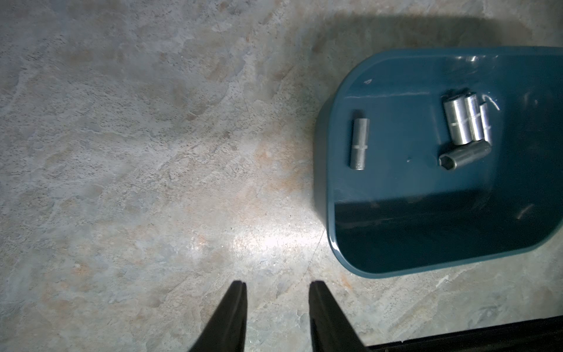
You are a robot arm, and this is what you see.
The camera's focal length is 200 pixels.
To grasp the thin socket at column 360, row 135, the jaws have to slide right.
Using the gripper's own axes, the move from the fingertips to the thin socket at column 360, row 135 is 3.2 inches right, 1.4 inches up and 5.2 inches forward.
